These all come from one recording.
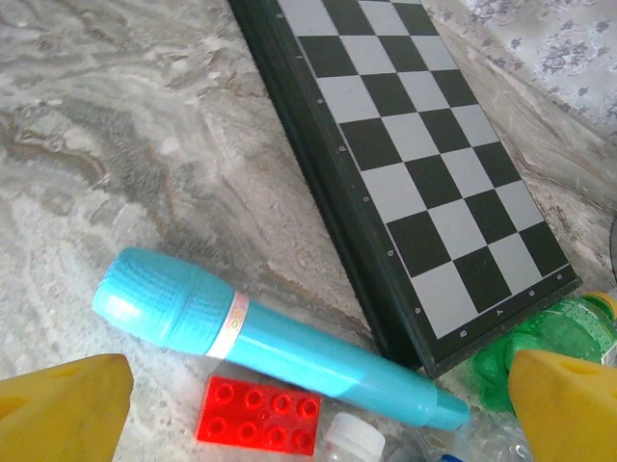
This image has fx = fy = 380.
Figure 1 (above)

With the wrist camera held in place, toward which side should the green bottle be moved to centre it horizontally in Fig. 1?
Left.
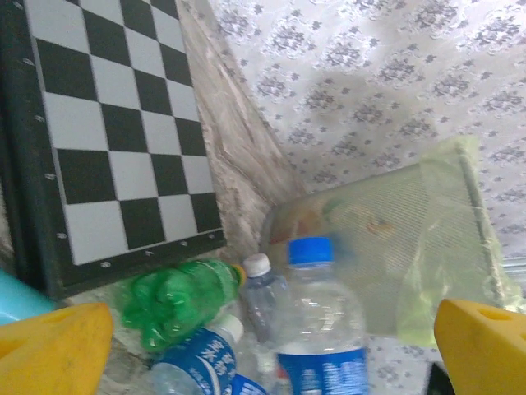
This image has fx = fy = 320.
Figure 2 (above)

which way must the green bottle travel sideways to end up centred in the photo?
Right.
